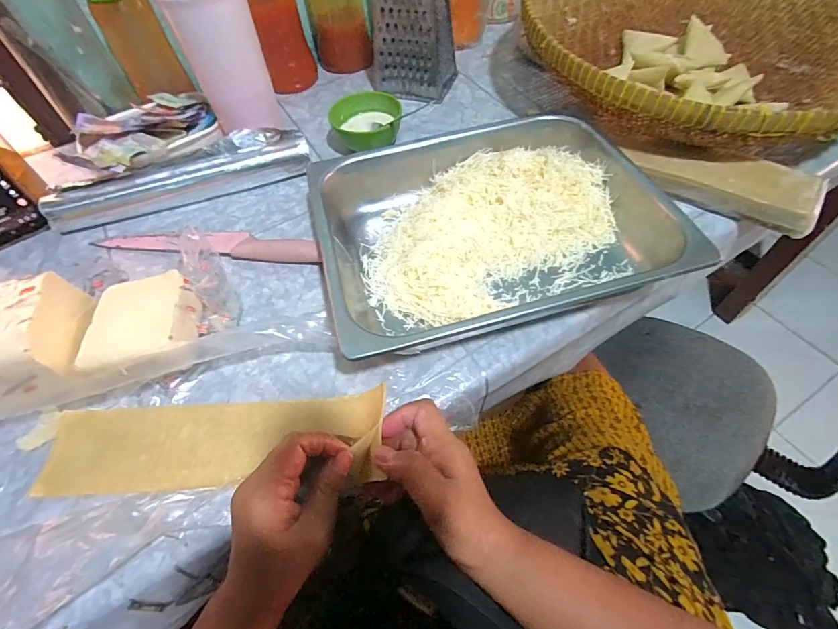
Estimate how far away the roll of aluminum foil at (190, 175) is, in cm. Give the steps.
Opposite edges: (41, 212), (308, 144)
Actual span parallel to the image plane: about 33.3 cm
Span in pixels = sqrt((308 - 41)^2 + (212 - 144)^2) = 276 px
Focal length: about 410 px
Distance = focal length * actual span / span in pixels = 410 * 33.3 / 276 = 49.5 cm
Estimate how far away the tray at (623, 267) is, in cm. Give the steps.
Opposite edges: (336, 335), (720, 252)
Actual span parallel to the image plane: about 39.6 cm
Span in pixels = sqrt((720 - 336)^2 + (335 - 252)^2) = 393 px
Distance = focal length * actual span / span in pixels = 410 * 39.6 / 393 = 41.3 cm
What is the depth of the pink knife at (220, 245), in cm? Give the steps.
Opposite edges: (94, 242), (321, 261)
Actual span parallel to the image plane: about 25.5 cm
Span in pixels = sqrt((321 - 94)^2 + (261 - 242)^2) = 228 px
Distance = focal length * actual span / span in pixels = 410 * 25.5 / 228 = 45.9 cm
